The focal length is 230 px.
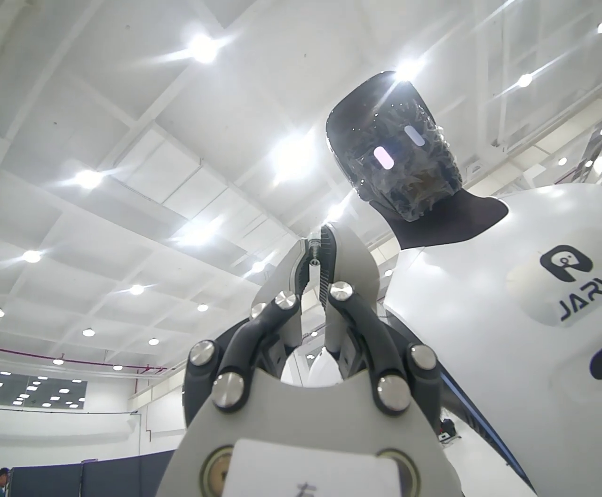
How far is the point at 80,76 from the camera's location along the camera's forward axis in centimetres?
293.7

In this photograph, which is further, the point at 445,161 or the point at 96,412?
the point at 96,412

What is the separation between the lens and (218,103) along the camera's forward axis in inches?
139.07

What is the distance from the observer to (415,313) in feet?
0.863

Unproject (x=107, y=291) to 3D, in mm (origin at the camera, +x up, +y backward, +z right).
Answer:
(-1232, -4967, -4724)

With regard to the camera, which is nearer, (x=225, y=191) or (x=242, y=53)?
(x=242, y=53)

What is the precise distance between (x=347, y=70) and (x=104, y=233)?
5398mm

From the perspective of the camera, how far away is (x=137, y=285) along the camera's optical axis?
525.2cm

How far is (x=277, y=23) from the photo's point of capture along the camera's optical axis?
9.522ft

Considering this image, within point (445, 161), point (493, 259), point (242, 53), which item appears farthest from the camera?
point (242, 53)

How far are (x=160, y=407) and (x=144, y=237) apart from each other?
5.509 meters

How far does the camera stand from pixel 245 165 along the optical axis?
4.263 metres

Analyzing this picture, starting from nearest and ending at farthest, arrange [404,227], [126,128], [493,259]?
1. [493,259]
2. [404,227]
3. [126,128]

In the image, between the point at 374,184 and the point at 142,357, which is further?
the point at 142,357

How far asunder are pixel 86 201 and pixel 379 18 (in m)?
5.769

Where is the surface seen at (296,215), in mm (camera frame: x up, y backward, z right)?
(517, -4993, -241)

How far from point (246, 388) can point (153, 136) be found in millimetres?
4845

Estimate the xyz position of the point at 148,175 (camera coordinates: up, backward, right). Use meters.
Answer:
(1.199, -4.077, -3.010)

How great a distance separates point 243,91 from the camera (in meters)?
3.436

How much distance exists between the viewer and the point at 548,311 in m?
0.166

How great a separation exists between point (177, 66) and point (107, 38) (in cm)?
98.6

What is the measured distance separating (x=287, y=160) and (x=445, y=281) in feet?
13.891

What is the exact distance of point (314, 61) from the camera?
3.248m
